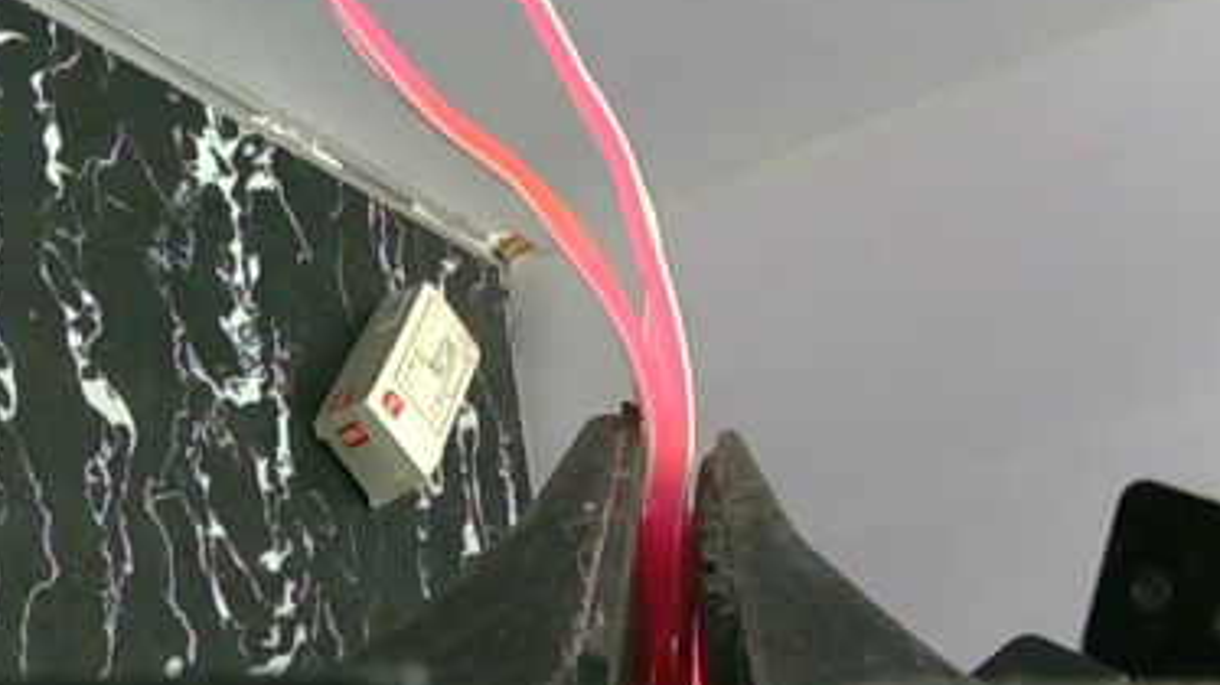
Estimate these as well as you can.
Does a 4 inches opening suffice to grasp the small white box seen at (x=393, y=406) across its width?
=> yes
